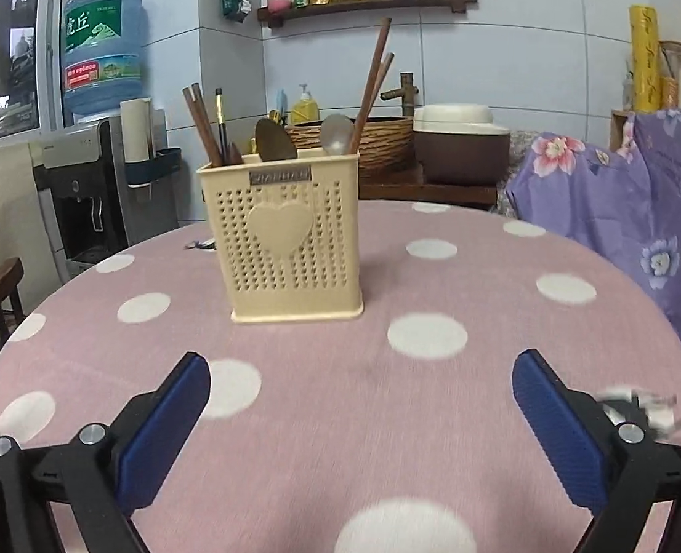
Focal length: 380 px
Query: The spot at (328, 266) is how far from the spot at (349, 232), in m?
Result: The estimated distance from the spot at (328, 266) to the spot at (349, 232) is 0.038 meters.
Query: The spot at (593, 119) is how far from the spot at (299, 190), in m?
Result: The estimated distance from the spot at (593, 119) to the spot at (299, 190) is 1.247 meters.
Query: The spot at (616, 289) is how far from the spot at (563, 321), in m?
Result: The estimated distance from the spot at (616, 289) to the spot at (563, 321) is 0.109 meters.
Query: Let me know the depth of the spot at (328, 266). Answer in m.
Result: The image puts the spot at (328, 266) at a depth of 0.342 meters.
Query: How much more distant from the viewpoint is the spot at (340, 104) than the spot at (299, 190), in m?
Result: Depth-wise, the spot at (340, 104) exceeds the spot at (299, 190) by 0.940 meters.
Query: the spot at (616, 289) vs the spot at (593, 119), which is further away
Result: From the camera's viewpoint, the farther of the spot at (616, 289) and the spot at (593, 119) is the spot at (593, 119).
